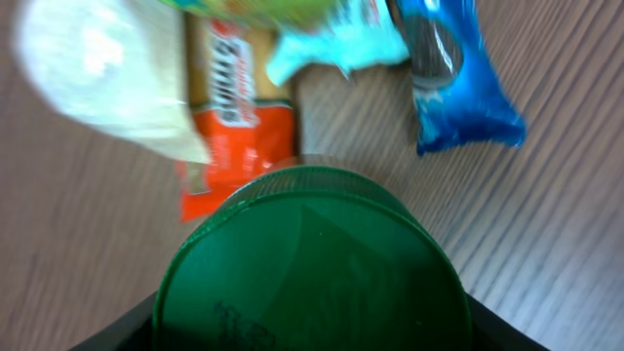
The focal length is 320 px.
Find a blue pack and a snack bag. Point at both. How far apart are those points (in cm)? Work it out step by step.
Blue pack: pixel (466, 112), depth ≈ 16.9 cm
Snack bag: pixel (356, 42), depth ≈ 17.6 cm
Gap across the image ≈ 7.1 cm
Depth gap = 17.6 - 16.9 = 0.7 cm
Distance = √(gap across the image² + depth gap²) = √(7.1² + 0.7²) = 7.1 cm
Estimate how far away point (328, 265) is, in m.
0.062
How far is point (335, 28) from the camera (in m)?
0.173
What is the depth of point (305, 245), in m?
0.062
